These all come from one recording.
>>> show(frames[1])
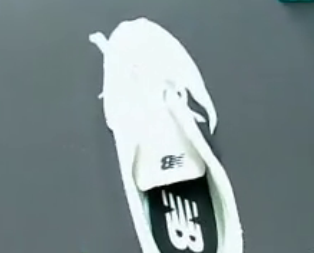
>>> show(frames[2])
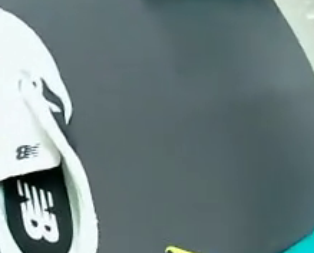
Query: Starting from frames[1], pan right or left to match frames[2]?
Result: Right
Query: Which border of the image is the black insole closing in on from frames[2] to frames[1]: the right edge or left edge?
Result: Right edge
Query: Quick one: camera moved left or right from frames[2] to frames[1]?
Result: Left
